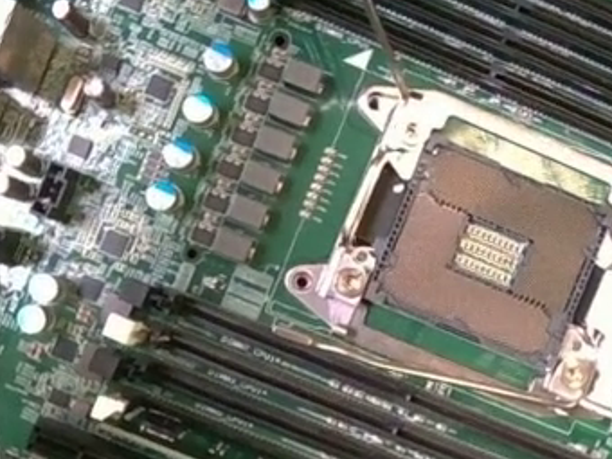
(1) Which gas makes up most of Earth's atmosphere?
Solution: Nitrogen
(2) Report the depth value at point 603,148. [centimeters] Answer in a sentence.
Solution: The depth is 20.9 cm.
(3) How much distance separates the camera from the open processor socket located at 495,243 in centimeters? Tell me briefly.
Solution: Depth: 20.7 cm.
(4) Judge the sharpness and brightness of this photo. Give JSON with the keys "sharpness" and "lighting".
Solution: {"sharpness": "slightly soft", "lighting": "bright"}
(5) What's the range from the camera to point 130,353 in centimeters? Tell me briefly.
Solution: Approximately 19.9 cm.
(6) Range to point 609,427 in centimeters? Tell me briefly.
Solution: Around 20.2 cm.
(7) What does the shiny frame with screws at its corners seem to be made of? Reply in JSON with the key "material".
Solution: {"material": "metal"}
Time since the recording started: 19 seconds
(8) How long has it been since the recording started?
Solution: 19 seconds
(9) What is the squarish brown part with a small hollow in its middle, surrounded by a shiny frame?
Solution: It is a processor socket on a circuit board.
